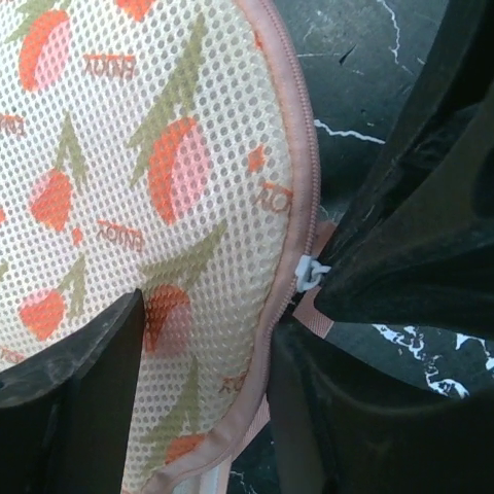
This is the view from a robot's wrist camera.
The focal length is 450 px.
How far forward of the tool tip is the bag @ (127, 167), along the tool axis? 2.5 centimetres
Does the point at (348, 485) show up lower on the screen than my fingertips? yes
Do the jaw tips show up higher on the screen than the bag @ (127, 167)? no
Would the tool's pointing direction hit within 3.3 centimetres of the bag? no
